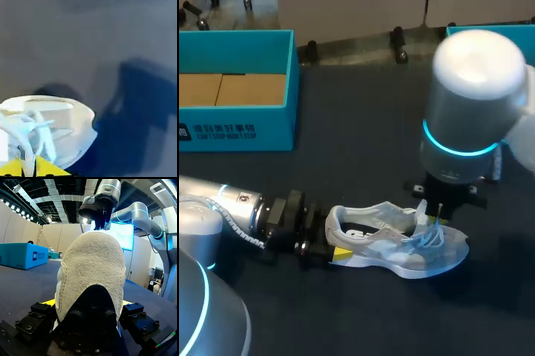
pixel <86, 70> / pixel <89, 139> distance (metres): 0.109
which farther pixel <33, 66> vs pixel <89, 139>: pixel <33, 66>
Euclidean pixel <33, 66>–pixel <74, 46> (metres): 0.067
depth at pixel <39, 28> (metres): 0.252
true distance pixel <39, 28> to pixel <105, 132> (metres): 0.182
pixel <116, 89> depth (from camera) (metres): 0.277
